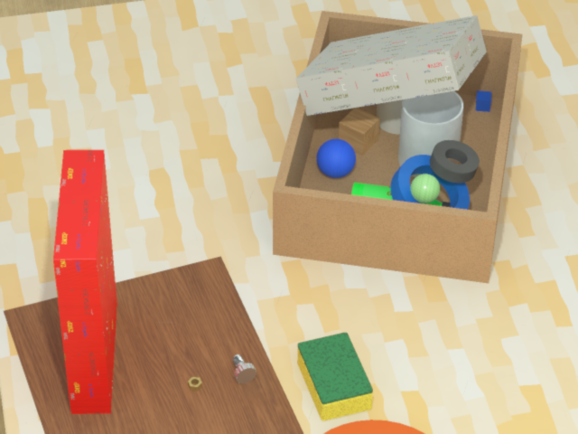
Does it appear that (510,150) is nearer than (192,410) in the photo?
No

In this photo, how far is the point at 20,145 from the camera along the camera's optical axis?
8.822 feet

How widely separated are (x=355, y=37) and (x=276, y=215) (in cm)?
38.9

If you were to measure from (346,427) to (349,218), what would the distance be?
0.310m

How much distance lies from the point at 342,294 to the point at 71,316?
0.439m

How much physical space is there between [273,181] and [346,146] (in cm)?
11.9

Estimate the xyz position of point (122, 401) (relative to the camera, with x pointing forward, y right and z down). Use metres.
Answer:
(2.336, -0.213, 0.236)

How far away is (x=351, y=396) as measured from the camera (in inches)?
90.54

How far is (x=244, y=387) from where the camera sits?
7.727 feet

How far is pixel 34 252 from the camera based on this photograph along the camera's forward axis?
253.0 cm

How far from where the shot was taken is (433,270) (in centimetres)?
249.6

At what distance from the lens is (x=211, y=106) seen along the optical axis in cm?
275.5

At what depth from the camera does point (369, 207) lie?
243.5 cm

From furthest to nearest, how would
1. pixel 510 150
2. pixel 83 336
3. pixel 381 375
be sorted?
pixel 510 150
pixel 381 375
pixel 83 336

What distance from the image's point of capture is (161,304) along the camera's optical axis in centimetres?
245.9

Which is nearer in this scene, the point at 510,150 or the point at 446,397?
the point at 446,397

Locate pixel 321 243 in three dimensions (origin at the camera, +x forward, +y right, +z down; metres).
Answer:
(2.499, 0.044, 0.036)
